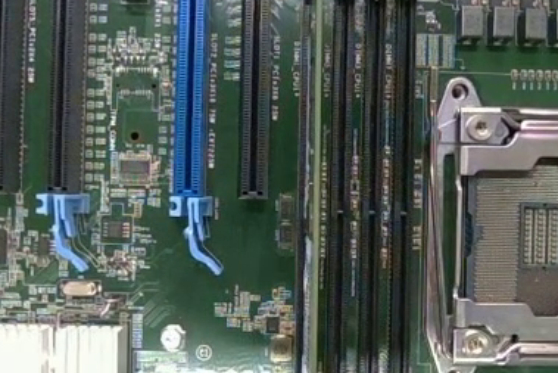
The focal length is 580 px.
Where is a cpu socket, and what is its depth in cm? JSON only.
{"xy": [552, 235], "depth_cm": 19.1}
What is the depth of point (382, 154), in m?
0.191
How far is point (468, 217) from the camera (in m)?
0.190
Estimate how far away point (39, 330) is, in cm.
18.3
